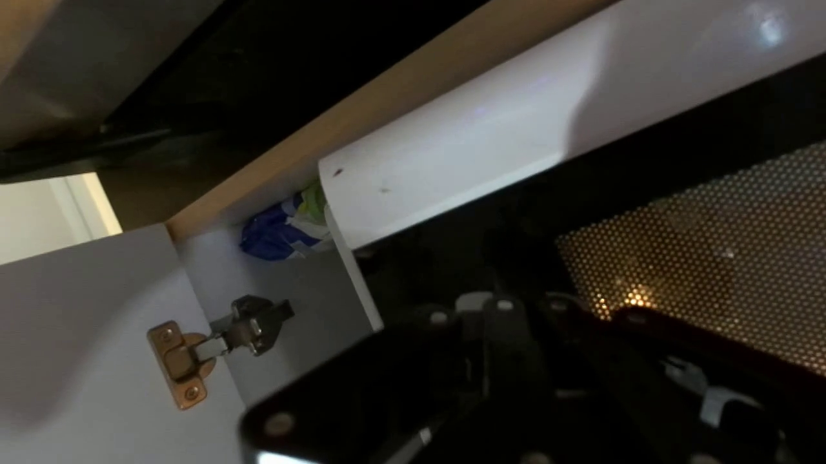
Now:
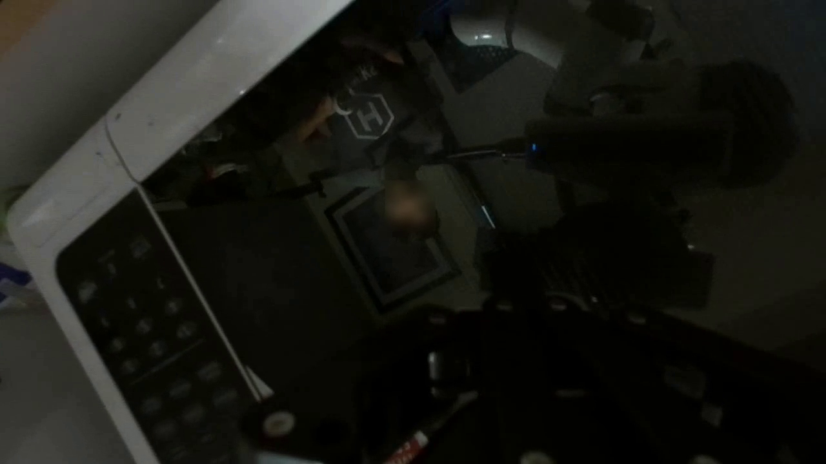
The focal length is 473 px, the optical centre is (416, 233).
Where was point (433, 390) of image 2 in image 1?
on the gripper
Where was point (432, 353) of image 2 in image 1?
on the gripper
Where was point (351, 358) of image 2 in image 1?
on the gripper
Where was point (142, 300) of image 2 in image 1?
[427, 294]
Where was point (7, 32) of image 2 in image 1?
[379, 102]
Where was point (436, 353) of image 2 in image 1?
on the gripper
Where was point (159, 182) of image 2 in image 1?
[459, 213]
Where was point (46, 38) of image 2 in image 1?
[401, 104]
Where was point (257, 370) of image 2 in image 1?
hidden
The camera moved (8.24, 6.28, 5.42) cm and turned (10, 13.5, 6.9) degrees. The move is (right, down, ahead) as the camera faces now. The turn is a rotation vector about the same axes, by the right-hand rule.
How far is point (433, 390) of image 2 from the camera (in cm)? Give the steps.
Same point in image 1: it moves with the camera, so can't triangulate
Estimated depth ~ 12.4 cm
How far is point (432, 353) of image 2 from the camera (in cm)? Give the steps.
Same point in image 1: it moves with the camera, so can't triangulate
Estimated depth ~ 11.5 cm
